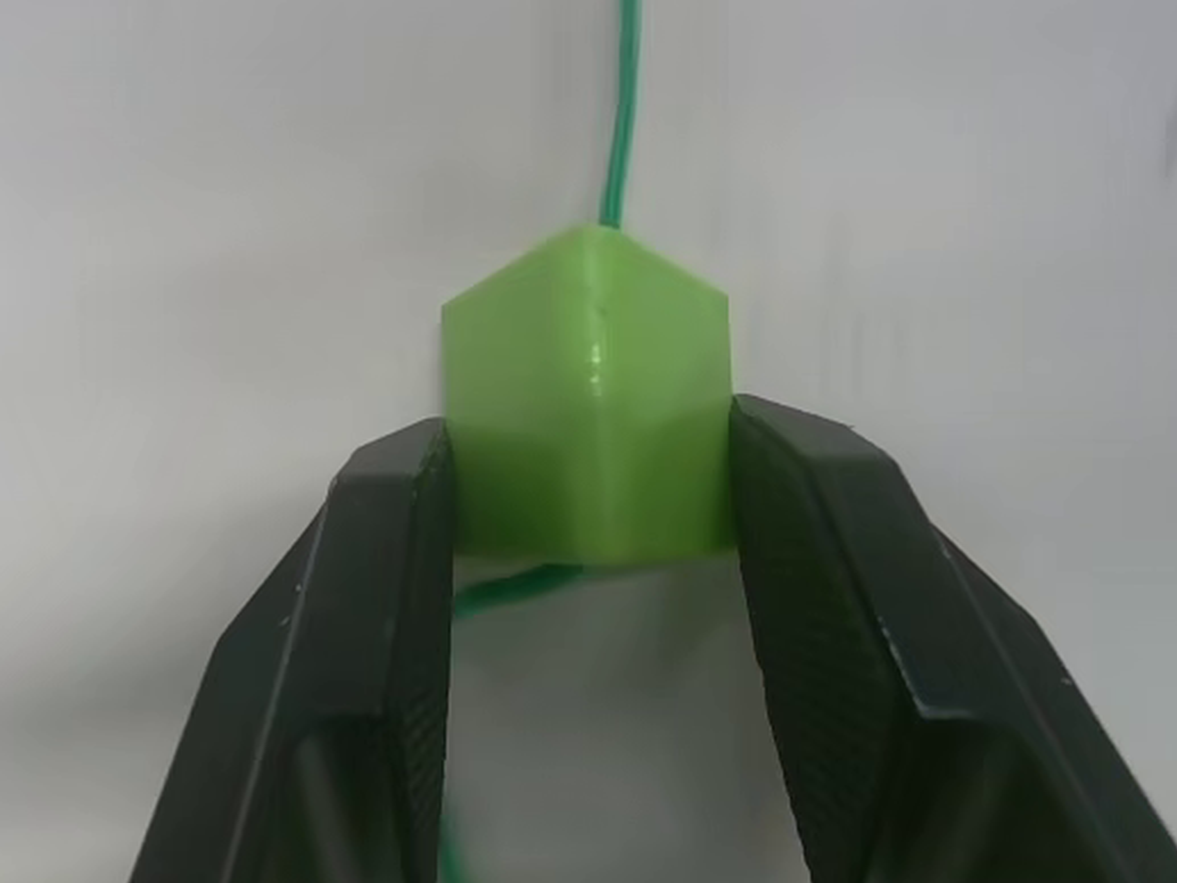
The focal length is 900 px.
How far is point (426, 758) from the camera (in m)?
0.070
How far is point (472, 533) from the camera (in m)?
0.090
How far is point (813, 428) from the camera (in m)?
0.082
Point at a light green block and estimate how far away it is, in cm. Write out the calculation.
Pixel: (588, 358)
Opposite edges: (586, 228), (586, 563)
Apparent span = 563 - 228 = 335 px
True span ~ 3.3 cm
Distance from the camera = focal length * true span / apparent span = 900 * 3.3 / 335 = 8.9 cm
